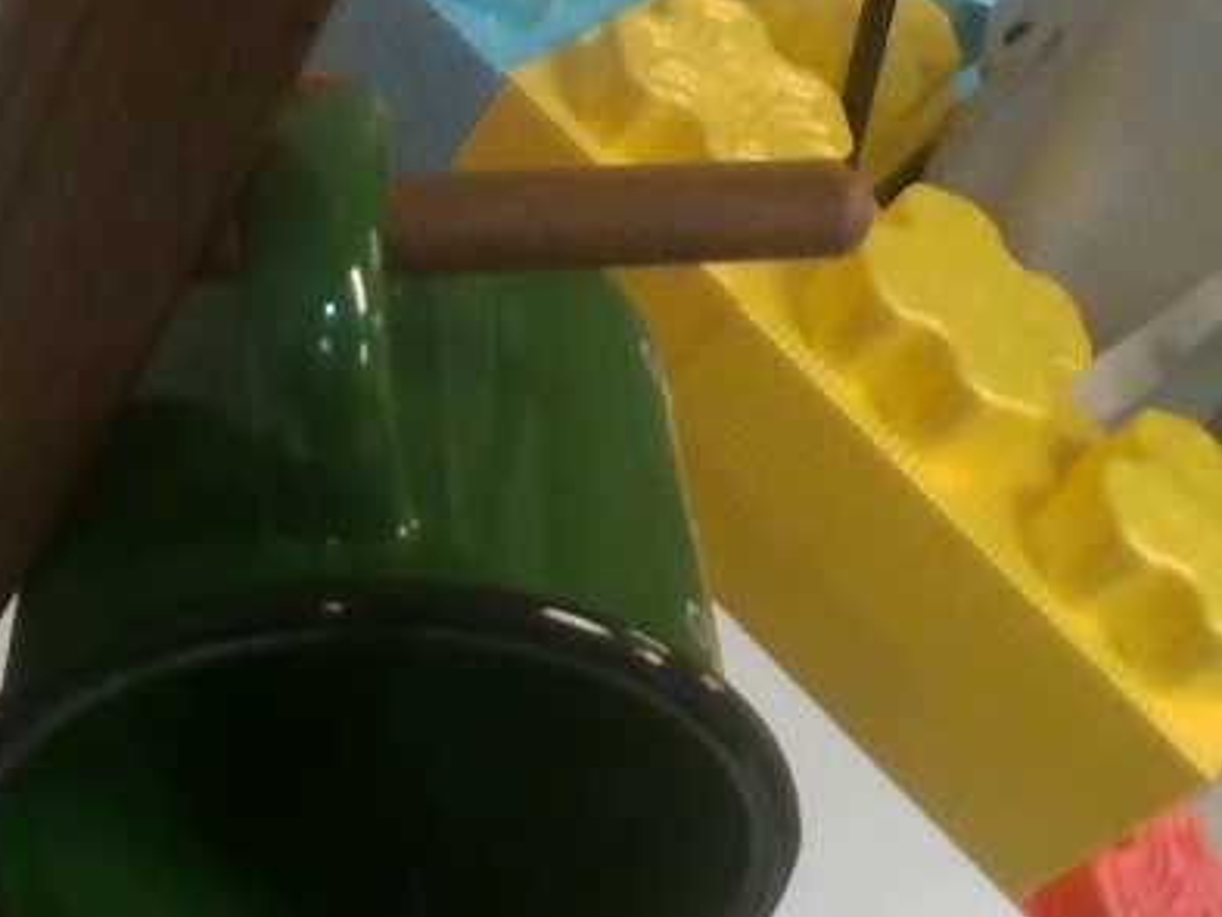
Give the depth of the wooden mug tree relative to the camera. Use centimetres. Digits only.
18
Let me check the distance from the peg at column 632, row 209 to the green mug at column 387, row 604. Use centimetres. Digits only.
4
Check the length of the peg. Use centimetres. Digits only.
4
